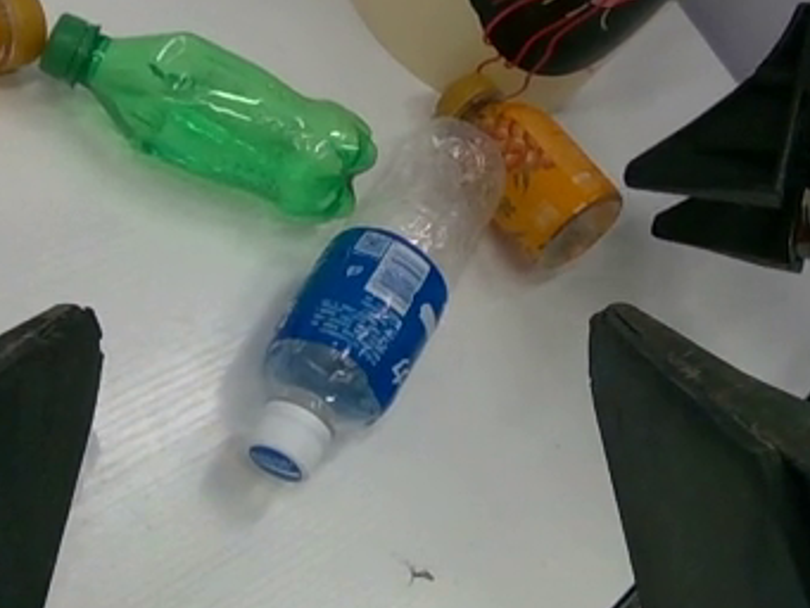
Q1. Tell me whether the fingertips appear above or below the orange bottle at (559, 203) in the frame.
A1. below

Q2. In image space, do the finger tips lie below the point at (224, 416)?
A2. no

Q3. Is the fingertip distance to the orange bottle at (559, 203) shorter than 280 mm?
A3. no

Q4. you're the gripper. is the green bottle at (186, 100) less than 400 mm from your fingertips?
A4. yes

